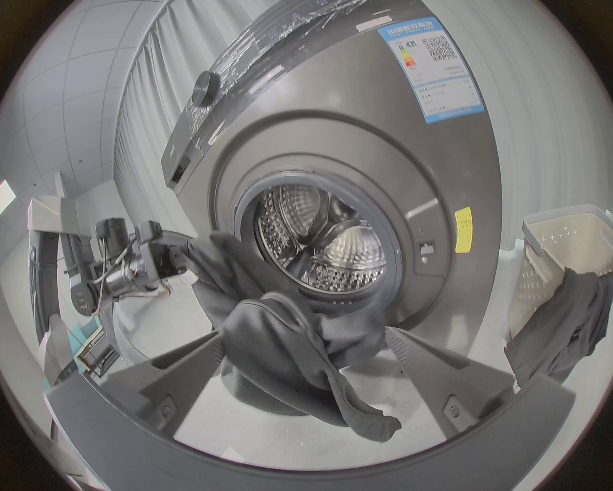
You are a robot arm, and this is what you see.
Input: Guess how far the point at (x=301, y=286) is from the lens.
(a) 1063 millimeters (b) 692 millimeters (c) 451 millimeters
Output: (c)
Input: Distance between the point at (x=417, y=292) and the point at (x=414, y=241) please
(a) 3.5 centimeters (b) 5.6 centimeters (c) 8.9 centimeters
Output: (c)
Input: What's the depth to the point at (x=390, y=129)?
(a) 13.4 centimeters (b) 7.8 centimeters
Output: (a)
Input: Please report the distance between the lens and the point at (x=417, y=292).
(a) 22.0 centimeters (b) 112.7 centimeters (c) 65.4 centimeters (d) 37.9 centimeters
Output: (a)
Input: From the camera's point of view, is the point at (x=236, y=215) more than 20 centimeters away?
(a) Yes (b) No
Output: (a)
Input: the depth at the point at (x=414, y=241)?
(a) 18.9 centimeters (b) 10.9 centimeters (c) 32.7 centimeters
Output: (a)
